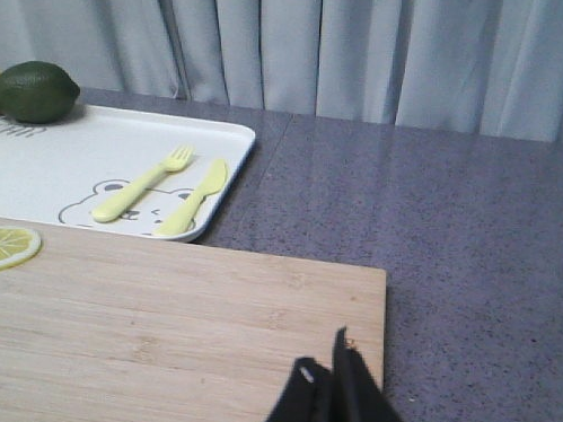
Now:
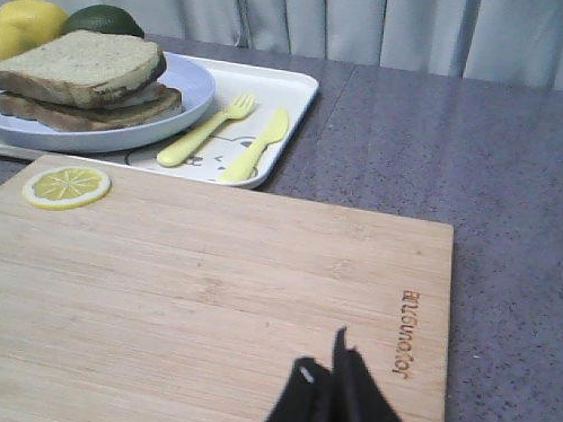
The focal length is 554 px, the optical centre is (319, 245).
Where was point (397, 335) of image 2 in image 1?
hidden
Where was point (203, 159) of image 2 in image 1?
[140, 213]
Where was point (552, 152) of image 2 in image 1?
[479, 195]
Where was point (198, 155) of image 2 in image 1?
[134, 209]
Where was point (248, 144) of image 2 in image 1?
[186, 196]
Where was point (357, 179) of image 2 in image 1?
[294, 228]
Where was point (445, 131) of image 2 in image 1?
[379, 177]
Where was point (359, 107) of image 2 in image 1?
[296, 156]
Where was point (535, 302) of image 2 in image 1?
[466, 342]
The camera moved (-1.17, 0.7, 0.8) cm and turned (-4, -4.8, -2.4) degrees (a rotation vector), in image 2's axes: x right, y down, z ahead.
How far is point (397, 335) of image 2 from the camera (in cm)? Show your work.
Same point in image 1: hidden, so can't triangulate
Depth by eye ~ 31.4 cm
